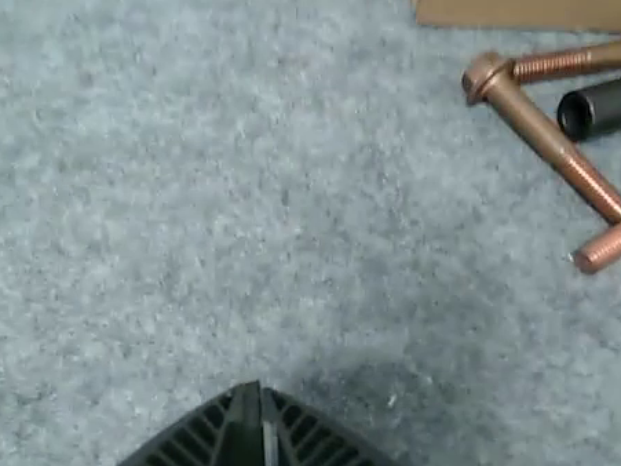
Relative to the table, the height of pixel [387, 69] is 0 inches.
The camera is 7 inches above the table.
